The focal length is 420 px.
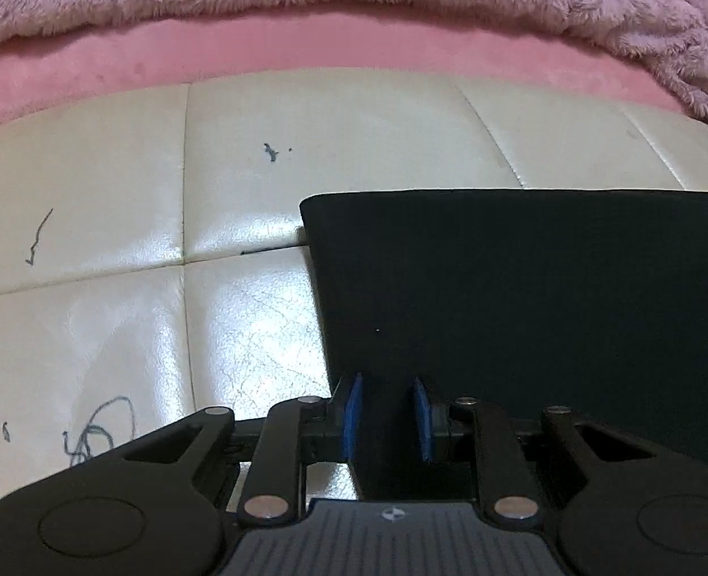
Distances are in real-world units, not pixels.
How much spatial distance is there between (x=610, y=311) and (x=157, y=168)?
266mm

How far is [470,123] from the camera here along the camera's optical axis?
27.8 cm

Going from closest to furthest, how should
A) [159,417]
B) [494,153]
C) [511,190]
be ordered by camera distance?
[159,417]
[511,190]
[494,153]

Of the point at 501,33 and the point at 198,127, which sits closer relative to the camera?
the point at 198,127

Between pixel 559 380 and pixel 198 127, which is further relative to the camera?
pixel 198 127

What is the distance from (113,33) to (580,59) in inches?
18.61

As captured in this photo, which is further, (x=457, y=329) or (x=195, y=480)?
(x=457, y=329)

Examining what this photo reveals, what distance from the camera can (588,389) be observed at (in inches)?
6.84

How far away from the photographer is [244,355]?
0.180 m

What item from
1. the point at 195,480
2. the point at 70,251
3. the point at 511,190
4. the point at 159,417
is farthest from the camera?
the point at 511,190

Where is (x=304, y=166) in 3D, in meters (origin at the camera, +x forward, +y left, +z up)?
(0.235, 0.029, 0.069)

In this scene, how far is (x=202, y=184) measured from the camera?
22.1 cm

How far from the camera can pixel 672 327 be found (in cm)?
19.3

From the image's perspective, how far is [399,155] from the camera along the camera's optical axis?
0.819ft

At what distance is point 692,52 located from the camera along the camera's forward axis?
1.172 feet

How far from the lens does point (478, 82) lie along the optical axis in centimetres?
31.0

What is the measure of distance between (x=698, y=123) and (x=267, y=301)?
1.865 ft

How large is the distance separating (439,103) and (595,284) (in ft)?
0.557

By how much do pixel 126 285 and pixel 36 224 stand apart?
0.083 metres

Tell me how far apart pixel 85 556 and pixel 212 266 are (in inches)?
6.46

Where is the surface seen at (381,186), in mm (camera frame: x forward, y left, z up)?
(235, -15, 57)

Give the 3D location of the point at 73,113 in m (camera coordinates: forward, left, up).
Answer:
(0.241, 0.209, 0.124)

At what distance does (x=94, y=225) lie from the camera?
20.0cm
